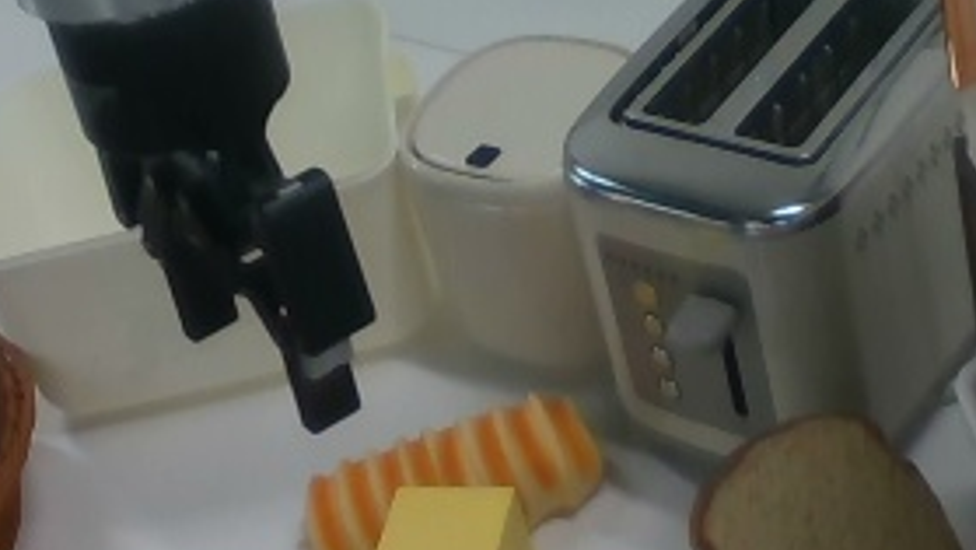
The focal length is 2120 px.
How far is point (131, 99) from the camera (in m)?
0.70
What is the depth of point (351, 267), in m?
0.70
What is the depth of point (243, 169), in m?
0.71
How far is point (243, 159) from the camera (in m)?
0.71
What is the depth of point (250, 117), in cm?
70.9
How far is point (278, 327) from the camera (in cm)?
72.2
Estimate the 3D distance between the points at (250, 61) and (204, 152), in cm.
3.4
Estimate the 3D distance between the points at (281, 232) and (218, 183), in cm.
3.6
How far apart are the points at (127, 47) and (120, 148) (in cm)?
4.1
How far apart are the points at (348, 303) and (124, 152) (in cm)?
9.0
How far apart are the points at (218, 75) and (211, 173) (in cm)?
3.8
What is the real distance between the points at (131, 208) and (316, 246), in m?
0.13
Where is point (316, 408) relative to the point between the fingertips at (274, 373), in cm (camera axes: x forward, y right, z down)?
-4.7, 1.9, 0.5
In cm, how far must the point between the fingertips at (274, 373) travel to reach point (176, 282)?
5.3
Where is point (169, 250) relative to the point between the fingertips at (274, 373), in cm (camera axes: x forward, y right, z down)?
1.3, -4.1, -4.4
